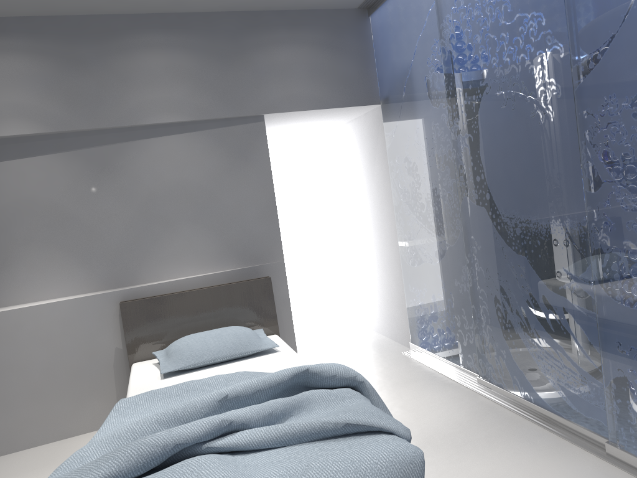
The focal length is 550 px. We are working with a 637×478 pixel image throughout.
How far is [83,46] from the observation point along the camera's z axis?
12.1ft

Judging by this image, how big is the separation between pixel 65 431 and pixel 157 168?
1.85 meters

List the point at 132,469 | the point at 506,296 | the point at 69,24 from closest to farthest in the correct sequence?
the point at 132,469, the point at 506,296, the point at 69,24

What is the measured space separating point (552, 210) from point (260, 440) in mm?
1699

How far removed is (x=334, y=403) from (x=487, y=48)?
1.98m

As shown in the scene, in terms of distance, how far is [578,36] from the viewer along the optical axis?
2.28 meters

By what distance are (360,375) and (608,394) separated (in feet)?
3.57

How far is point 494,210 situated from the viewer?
3.06 m

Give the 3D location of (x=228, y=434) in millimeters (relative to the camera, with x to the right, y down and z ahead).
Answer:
(-335, 729, 2056)

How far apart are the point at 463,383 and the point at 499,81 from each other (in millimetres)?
1920

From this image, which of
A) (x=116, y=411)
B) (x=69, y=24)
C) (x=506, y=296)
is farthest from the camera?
(x=69, y=24)

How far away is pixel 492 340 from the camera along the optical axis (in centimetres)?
328

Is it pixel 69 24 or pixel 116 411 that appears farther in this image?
pixel 69 24

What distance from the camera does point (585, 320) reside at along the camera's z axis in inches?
99.4

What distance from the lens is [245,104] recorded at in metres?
4.03

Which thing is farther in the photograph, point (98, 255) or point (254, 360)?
point (98, 255)

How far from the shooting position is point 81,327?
363 centimetres

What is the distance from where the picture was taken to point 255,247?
13.5ft

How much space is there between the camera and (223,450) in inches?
77.8

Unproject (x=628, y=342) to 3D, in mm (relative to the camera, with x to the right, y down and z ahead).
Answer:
(1276, 424, 2271)

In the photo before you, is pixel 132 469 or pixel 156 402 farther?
pixel 156 402

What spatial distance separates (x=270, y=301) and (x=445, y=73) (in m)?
1.92

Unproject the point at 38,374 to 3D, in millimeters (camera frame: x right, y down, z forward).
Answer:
(-1794, 872, 3539)
